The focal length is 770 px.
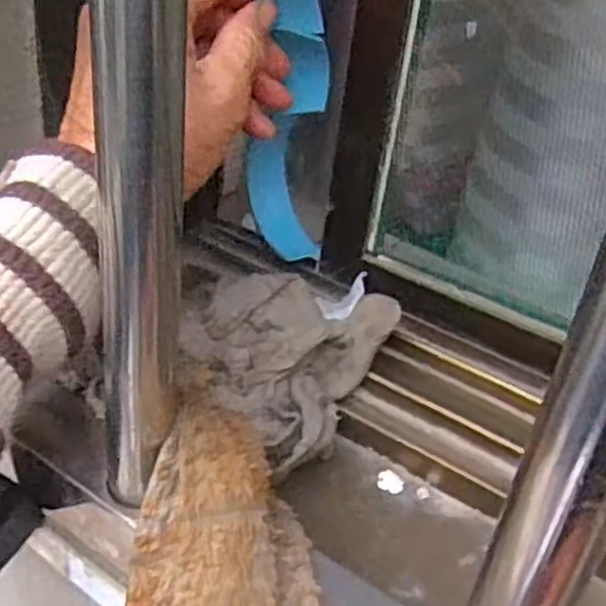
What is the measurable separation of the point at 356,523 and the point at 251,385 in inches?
2.60

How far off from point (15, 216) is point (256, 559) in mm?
122

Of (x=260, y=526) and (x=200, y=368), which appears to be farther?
(x=200, y=368)

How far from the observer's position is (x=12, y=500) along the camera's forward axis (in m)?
0.263

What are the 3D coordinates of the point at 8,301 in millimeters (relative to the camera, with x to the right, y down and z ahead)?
(-85, 0, 221)

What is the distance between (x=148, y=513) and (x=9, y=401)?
0.172 feet

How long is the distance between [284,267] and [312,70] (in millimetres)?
97

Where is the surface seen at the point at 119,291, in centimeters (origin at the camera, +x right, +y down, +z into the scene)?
(-5.0, -0.3, 20.9)

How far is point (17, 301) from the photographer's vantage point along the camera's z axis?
0.222m

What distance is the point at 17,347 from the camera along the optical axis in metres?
0.223

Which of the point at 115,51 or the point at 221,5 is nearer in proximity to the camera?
the point at 115,51

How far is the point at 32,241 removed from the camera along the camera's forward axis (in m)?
0.225

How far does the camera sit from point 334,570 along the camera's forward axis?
0.786 ft

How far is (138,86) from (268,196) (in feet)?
0.678

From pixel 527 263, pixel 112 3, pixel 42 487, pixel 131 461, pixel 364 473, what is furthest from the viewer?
pixel 527 263

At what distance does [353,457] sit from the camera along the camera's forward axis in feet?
1.036

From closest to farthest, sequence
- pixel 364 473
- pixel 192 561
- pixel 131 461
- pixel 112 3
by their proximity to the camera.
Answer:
pixel 112 3 → pixel 192 561 → pixel 131 461 → pixel 364 473

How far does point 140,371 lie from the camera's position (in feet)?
0.743

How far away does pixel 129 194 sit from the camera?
0.191 meters

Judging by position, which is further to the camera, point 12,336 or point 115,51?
point 12,336

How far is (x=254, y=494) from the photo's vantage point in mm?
236

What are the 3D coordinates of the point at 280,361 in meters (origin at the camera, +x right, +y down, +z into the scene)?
(-0.009, 0.023, 0.307)

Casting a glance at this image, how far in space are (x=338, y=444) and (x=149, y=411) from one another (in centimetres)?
10.6
